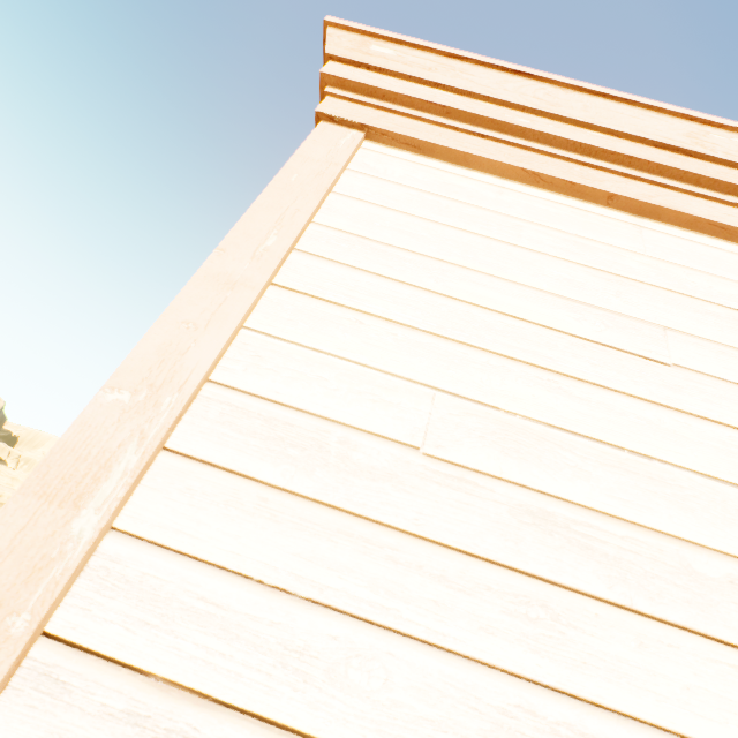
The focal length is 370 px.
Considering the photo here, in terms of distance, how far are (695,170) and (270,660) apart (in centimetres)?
206

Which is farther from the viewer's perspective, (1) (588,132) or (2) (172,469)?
(1) (588,132)

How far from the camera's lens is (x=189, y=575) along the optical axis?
65 centimetres

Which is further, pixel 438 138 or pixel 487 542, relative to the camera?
pixel 438 138

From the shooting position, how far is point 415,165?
142 centimetres

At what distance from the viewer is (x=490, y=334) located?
3.34 feet

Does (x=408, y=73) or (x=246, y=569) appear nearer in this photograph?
(x=246, y=569)

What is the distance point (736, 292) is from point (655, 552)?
3.35 feet

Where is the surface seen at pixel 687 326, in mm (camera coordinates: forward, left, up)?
(1122, -970, 128)

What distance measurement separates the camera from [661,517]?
80 cm

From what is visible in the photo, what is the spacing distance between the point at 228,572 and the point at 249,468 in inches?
7.3

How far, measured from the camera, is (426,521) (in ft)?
2.43

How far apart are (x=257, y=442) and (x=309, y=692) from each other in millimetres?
434

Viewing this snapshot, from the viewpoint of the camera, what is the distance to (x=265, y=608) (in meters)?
0.64

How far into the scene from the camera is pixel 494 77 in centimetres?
154

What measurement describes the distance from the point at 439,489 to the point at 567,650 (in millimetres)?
342

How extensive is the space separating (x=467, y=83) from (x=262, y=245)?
119 centimetres

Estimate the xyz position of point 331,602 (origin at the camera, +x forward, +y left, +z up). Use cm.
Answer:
(65, 7, -41)

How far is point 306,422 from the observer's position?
2.70 feet

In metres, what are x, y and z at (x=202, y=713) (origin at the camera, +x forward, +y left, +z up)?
(0.56, 0.25, -0.52)

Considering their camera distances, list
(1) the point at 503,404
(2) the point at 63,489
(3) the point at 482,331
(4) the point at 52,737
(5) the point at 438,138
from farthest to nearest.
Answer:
(5) the point at 438,138
(3) the point at 482,331
(1) the point at 503,404
(2) the point at 63,489
(4) the point at 52,737

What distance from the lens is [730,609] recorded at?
719mm

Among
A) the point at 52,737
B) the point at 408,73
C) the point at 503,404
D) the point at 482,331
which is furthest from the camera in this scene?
the point at 408,73
